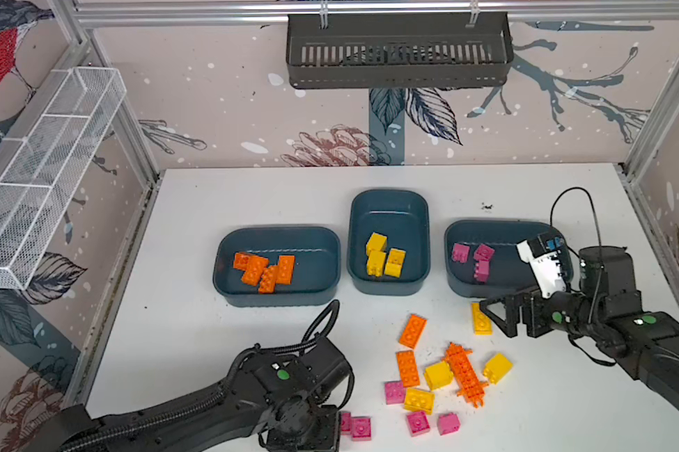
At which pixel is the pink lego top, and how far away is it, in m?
(484, 253), 1.064 m
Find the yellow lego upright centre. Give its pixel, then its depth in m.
(396, 258), 1.058 m
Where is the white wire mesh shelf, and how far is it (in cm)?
(34, 171), 81.2 cm
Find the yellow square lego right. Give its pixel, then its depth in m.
(496, 368), 0.899 m
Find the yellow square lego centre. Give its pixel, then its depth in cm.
(437, 376), 89.3 cm
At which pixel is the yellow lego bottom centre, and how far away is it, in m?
(416, 400), 0.871 m
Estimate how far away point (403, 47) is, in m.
1.086
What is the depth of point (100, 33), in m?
1.017
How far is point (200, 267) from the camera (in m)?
1.062
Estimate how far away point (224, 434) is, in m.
0.544
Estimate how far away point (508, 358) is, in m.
0.923
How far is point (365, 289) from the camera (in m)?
1.025
